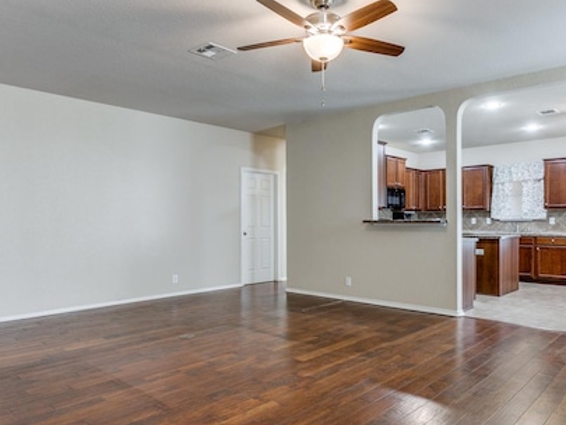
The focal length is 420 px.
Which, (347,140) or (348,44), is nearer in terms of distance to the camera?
(348,44)

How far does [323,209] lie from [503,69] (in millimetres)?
3169

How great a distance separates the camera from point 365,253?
601cm

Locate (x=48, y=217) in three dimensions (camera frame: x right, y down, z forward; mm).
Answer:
(-2935, 77, 5714)

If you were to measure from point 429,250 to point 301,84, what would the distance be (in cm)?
261

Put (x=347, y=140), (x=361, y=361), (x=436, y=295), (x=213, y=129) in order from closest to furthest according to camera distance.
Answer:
(x=361, y=361)
(x=436, y=295)
(x=347, y=140)
(x=213, y=129)

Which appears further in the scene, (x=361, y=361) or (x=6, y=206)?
(x=6, y=206)

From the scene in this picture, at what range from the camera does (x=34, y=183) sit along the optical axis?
5629mm

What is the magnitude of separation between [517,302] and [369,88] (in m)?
3.68

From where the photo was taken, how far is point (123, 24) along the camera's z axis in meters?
3.75

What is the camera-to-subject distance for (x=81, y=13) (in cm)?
358

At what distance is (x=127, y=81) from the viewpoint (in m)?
5.23

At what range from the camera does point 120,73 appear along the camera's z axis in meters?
4.94

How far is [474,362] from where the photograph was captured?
3275mm

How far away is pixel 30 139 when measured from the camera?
5.63 meters

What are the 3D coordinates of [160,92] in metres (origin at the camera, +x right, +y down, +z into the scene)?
(-1.53, -1.50, 5.66)

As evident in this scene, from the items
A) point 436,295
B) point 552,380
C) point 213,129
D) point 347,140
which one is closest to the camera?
point 552,380

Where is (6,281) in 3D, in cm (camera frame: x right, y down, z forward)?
(-325, 84, 538)

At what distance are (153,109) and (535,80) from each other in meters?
5.06

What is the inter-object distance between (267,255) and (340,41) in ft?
18.8

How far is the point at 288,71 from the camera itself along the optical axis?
469 centimetres

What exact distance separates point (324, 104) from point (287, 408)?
14.3ft
